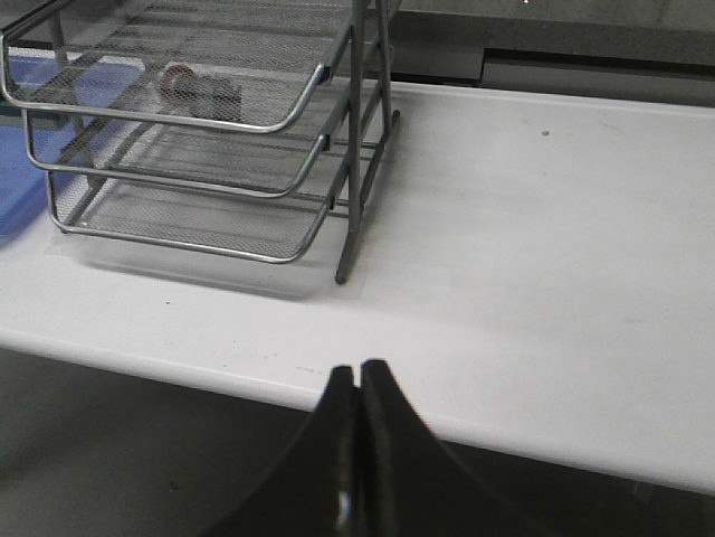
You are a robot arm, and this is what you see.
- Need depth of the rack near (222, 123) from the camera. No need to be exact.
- 0.38 m.
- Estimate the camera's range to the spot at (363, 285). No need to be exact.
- 0.49 m.
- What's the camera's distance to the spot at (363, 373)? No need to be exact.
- 0.11 m.
